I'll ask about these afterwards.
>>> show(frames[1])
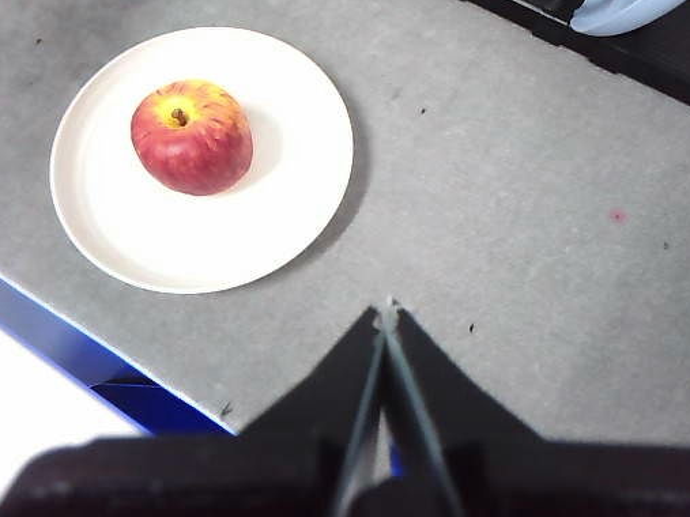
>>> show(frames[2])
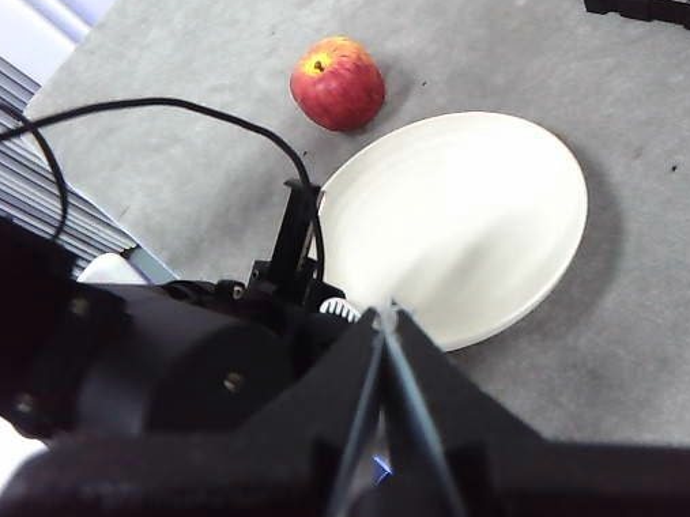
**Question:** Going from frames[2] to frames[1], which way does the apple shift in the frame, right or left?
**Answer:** left

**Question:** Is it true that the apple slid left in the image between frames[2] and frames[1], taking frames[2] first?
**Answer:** yes

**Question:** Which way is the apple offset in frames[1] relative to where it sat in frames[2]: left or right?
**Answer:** left

